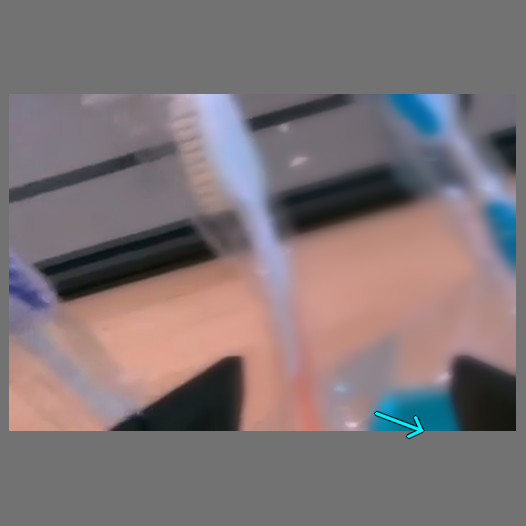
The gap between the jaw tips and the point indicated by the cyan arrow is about 76 millimetres.
